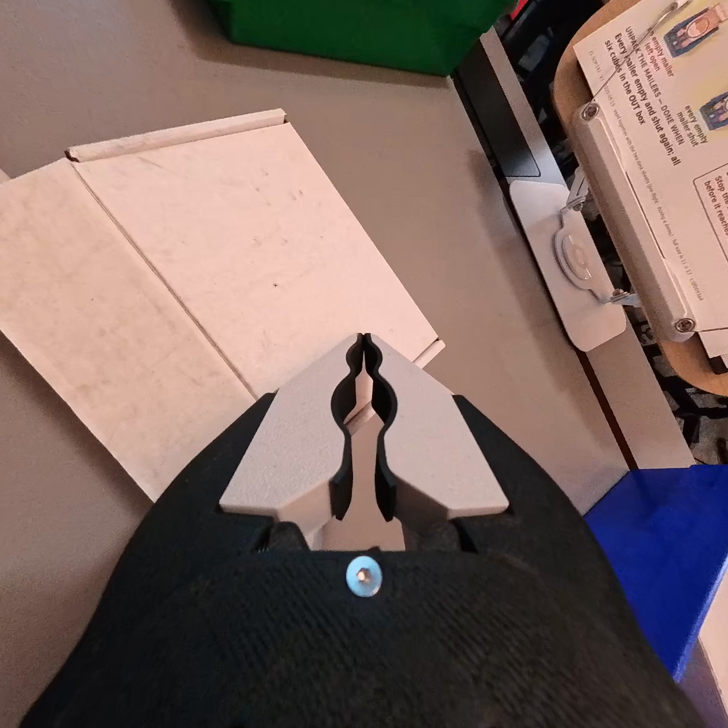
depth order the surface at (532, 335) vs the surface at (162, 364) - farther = the surface at (532, 335)
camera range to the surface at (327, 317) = 14.9 cm
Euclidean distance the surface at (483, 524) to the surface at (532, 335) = 31.1 cm
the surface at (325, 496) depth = 7.0 cm
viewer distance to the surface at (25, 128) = 15.4 cm
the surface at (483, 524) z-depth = 6.1 cm
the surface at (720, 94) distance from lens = 22.4 cm
